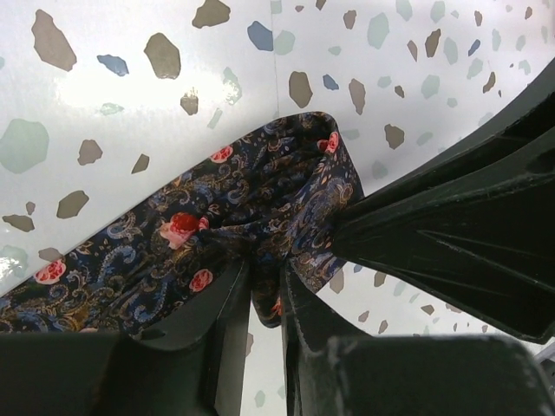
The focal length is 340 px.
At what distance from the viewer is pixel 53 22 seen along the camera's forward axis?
0.126 metres

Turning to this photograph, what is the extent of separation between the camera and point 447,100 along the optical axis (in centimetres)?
24.2

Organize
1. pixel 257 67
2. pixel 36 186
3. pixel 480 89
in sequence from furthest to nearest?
pixel 480 89 > pixel 257 67 > pixel 36 186

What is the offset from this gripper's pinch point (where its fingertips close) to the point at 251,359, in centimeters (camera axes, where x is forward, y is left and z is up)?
(5.1, 1.0, -6.3)

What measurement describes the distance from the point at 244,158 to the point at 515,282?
0.407ft

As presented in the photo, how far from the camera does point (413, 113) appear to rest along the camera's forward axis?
8.95 inches

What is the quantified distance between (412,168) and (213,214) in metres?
0.147

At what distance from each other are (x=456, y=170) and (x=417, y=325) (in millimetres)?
187

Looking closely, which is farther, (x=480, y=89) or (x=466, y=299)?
(x=480, y=89)

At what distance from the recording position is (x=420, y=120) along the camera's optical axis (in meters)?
0.232

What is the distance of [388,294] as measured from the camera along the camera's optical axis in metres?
0.248

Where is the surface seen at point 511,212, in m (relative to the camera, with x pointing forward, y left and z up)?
(0.106, -0.072, -0.001)

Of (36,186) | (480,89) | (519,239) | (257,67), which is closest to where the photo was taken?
(519,239)

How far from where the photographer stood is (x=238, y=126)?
16.9cm

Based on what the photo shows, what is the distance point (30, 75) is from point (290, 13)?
0.394 ft

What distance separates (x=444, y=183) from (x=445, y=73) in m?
0.146

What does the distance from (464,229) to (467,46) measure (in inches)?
7.58

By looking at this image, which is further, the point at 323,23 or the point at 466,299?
the point at 323,23

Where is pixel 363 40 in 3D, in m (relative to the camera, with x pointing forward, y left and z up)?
(0.197, -0.047, 0.100)

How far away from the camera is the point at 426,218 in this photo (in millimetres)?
119

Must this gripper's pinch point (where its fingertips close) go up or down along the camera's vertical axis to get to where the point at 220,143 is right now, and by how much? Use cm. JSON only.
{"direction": "up", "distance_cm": 5.7}

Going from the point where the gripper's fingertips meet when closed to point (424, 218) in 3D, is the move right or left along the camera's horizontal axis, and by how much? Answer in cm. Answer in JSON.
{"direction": "right", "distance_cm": 5.8}

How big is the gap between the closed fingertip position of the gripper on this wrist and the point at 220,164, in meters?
0.054

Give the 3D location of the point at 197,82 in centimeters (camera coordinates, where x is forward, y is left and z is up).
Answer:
(15.5, 4.0, 5.9)

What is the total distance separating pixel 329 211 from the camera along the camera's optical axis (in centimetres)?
14.4

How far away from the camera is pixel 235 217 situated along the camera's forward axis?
0.163 m
